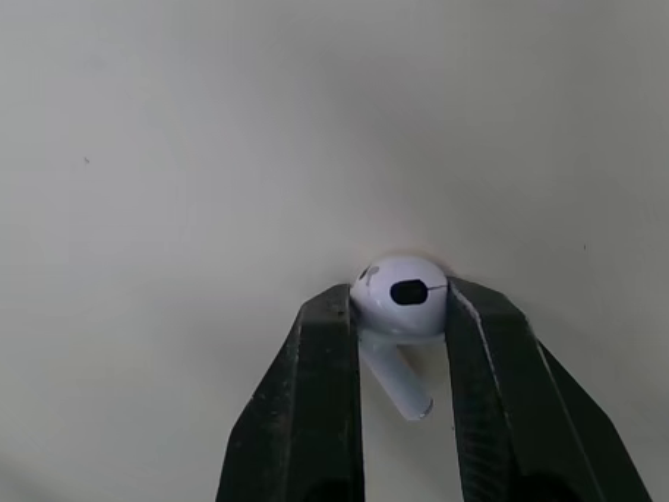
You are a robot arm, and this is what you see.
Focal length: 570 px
i need the depth for point (442, 344)
Round it.
4 inches
I need the actual distance from point (372, 144) to point (177, 264), not the on-screen one. Round it.
2 inches
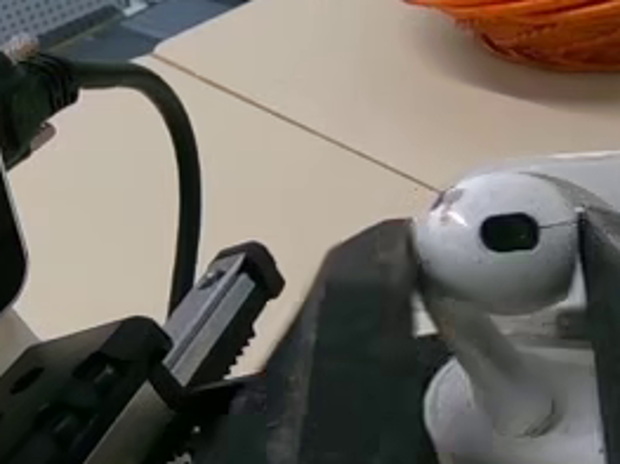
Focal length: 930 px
i need the depth for point (20, 434)
Round it.
6 inches
I need the actual distance from point (20, 434) to point (404, 293), not the on-screen one. Round it.
4 inches
